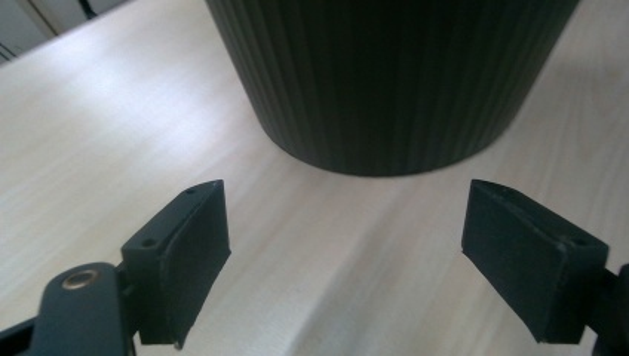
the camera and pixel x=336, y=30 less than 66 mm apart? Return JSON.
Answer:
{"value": false}
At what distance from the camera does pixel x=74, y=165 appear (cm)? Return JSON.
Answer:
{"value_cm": 23.7}
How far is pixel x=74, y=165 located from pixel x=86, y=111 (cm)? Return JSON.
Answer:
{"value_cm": 6.8}
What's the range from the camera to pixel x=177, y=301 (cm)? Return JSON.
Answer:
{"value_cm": 6.6}
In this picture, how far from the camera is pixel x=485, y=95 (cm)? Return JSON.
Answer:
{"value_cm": 15.3}
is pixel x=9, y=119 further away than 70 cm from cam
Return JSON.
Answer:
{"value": false}
